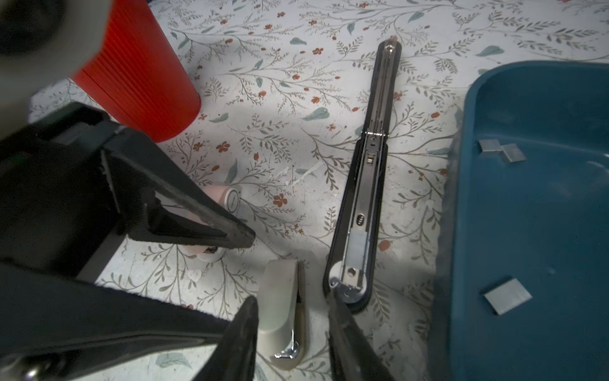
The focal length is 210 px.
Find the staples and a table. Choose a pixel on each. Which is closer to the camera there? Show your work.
Staples: pixel (507, 295), depth ≈ 14.3 cm
Table: pixel (280, 99), depth ≈ 28.7 cm
Compare the depths: 14.3 < 28.7
Answer: staples
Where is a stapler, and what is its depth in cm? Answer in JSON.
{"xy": [365, 185], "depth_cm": 17.8}
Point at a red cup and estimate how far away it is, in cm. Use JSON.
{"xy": [138, 76], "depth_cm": 22.8}
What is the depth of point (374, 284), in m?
0.167
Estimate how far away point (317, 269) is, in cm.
17.9
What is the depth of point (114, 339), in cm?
6.7
